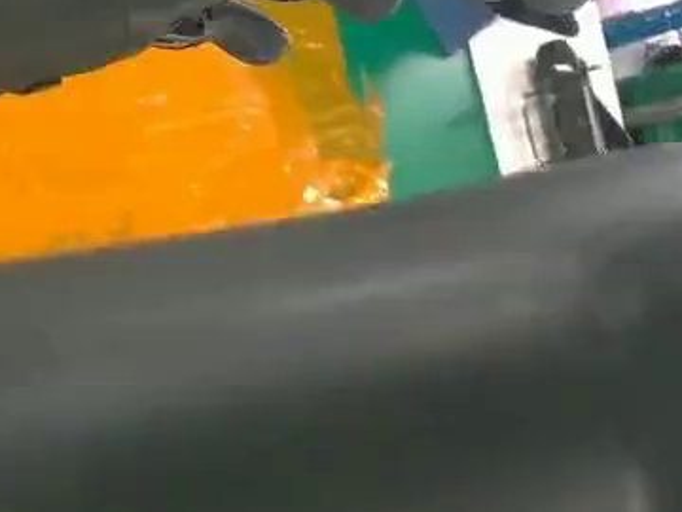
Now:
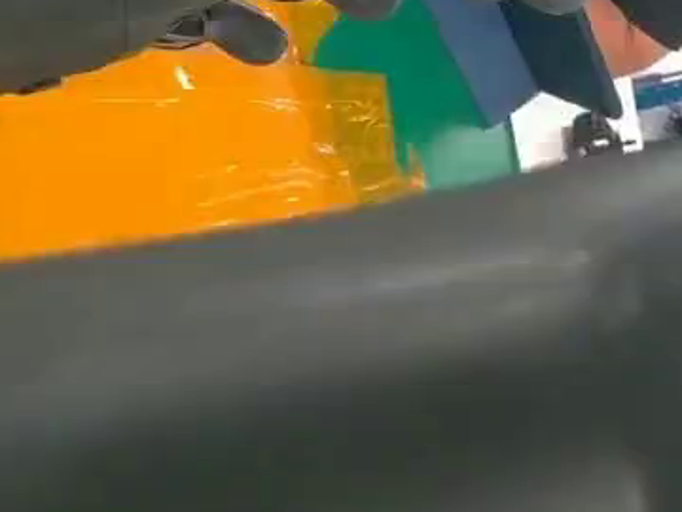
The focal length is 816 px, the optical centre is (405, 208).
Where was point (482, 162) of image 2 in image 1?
[442, 93]
